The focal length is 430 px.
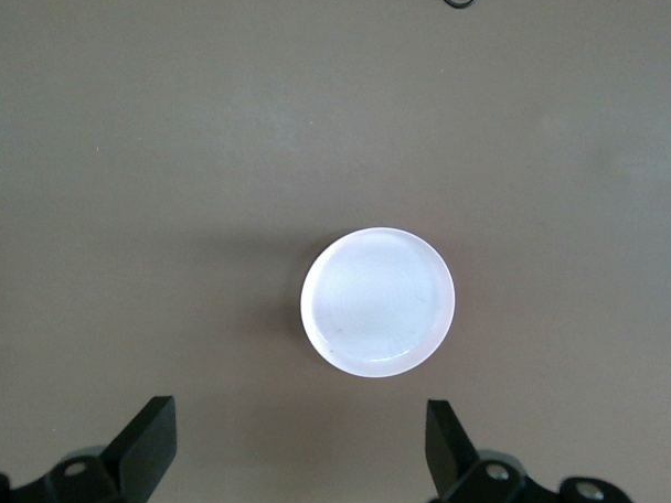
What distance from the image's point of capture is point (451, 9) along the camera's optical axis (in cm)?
47.8

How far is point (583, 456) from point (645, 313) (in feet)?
0.695

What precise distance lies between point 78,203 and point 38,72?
5.68 inches

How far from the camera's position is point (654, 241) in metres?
0.540

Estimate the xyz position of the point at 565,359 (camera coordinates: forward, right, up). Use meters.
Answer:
(0.557, 0.302, -0.141)

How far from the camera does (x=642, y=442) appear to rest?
1.920ft

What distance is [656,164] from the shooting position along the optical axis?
0.525 m

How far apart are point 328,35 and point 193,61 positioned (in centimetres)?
15.1

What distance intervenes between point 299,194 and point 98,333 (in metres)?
0.293

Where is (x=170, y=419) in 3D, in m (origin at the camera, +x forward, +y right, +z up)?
(0.142, -0.055, -0.057)

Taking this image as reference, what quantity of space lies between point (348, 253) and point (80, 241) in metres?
0.311

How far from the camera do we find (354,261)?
51.4cm

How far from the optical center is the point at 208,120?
47.8 cm

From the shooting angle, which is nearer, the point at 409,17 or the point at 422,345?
the point at 409,17

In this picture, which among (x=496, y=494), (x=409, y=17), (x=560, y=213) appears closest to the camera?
(x=496, y=494)

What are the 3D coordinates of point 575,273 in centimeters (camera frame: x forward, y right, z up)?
(53.9, 30.4, -2.7)

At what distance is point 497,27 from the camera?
0.485 meters

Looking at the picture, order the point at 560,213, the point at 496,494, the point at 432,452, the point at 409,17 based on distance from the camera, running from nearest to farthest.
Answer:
the point at 496,494 → the point at 432,452 → the point at 409,17 → the point at 560,213

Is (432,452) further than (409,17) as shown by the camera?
No

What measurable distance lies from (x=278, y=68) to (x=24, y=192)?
0.317 meters

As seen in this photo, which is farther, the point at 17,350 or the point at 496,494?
the point at 17,350

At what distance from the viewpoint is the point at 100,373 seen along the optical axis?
0.513 metres

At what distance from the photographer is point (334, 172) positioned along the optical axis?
49.8cm
